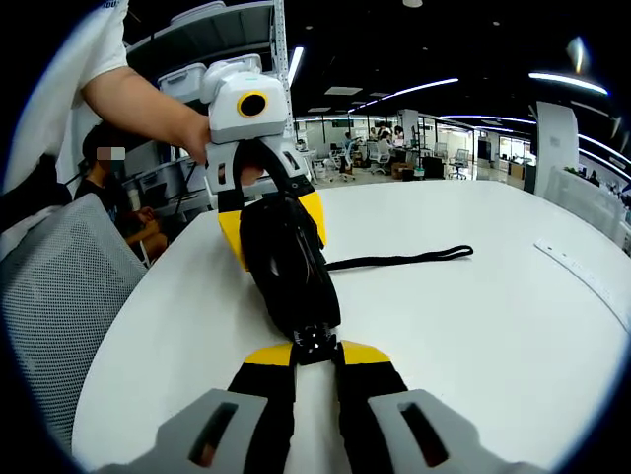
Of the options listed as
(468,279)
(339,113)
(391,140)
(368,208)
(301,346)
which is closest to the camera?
(301,346)

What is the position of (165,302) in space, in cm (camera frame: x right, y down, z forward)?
(-16.5, 6.3, 17.2)

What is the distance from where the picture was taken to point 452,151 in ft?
15.43

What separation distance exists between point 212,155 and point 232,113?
4.8 cm

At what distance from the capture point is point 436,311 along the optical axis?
0.462 feet

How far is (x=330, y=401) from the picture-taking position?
9.1cm

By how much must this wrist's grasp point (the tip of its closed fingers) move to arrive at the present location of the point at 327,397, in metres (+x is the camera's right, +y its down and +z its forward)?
(0.001, 0.024, -0.032)

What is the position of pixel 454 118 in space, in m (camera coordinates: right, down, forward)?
(4.107, -3.804, 4.531)

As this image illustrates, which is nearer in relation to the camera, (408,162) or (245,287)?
(245,287)

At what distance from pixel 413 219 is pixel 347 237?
12.4 cm

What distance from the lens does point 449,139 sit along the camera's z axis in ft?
15.38

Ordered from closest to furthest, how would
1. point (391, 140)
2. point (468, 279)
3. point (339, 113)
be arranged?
point (468, 279)
point (391, 140)
point (339, 113)

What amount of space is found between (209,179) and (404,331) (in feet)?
0.67

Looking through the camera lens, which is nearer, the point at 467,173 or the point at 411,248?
the point at 411,248

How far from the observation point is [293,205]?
130 millimetres

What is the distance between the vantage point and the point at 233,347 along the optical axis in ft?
0.42

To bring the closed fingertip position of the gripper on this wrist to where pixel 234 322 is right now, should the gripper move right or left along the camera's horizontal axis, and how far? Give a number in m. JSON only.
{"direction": "left", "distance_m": 0.074}

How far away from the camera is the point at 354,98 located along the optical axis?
4.86 meters

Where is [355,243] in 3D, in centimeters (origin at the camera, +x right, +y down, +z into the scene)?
(4.5, 0.0, 25.7)

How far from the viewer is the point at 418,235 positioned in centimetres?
26.1

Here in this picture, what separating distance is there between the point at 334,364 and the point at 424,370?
0.06 metres

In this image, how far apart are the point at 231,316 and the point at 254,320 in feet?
0.08

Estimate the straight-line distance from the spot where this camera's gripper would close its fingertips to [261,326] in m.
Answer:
0.05

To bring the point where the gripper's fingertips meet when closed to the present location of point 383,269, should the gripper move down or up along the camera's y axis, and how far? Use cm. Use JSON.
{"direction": "up", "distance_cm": 3.6}

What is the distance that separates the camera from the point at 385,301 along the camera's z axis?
161 millimetres

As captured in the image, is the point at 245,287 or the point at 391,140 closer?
the point at 245,287

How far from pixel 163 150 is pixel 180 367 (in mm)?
2899
